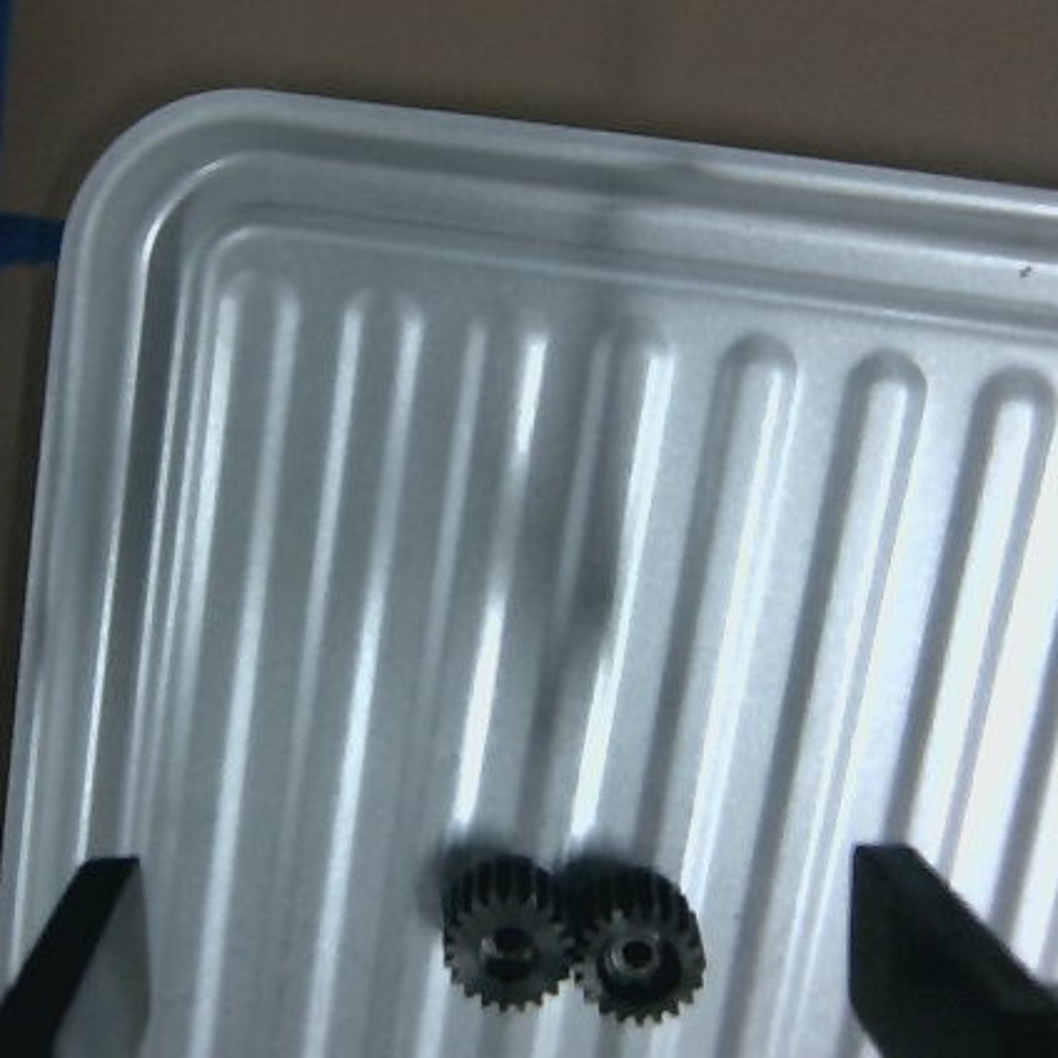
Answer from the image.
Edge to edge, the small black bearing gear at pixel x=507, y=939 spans 20 millimetres.
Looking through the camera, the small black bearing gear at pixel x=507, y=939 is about 193 millimetres away.
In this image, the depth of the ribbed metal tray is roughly 190 millimetres.
